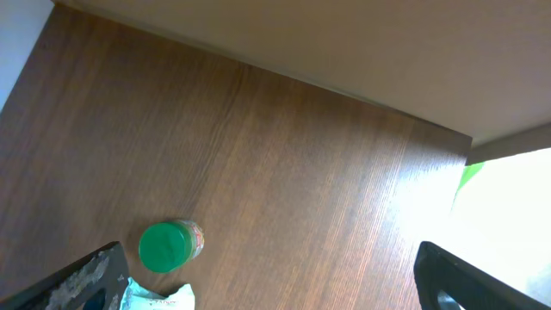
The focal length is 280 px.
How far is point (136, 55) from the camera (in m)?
0.515
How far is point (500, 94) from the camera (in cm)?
33.0
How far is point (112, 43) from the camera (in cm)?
52.3
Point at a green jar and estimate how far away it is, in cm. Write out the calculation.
Pixel: (173, 239)
Edges: (160, 223), (181, 265)
Apparent size = sqrt((181 - 160)^2 + (265 - 223)^2) = 47 px
Actual size ≈ 6.2 cm
Depth = focal length * actual size / apparent size = 280 * 6.2 / 47 = 36.9 cm
